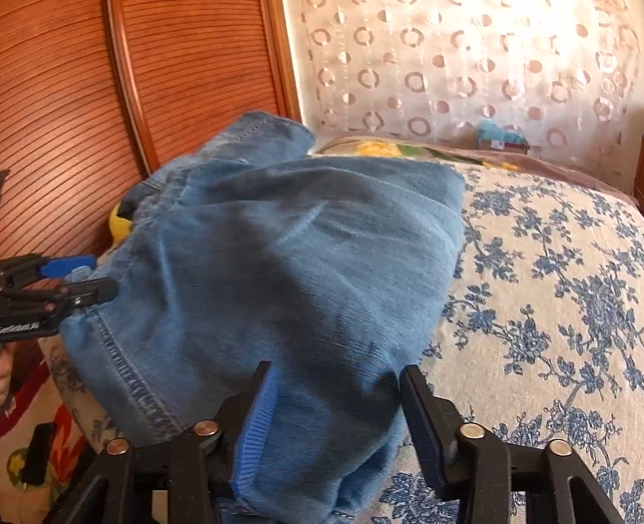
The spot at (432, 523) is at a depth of 0.090 meters.
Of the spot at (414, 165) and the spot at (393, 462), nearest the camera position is the spot at (393, 462).
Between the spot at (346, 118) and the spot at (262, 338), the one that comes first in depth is the spot at (262, 338).
